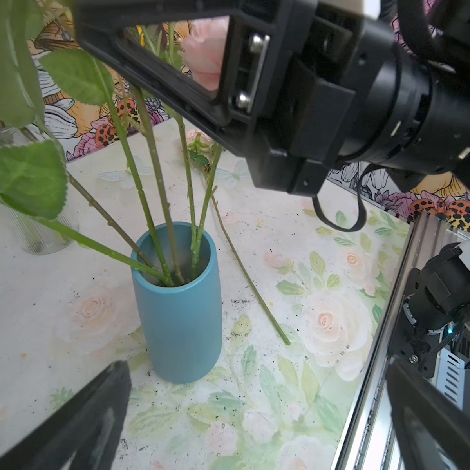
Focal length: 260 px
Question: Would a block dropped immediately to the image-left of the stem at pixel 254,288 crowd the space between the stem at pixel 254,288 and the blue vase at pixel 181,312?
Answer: Yes.

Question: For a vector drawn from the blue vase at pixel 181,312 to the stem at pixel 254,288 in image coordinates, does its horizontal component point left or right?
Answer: Right.

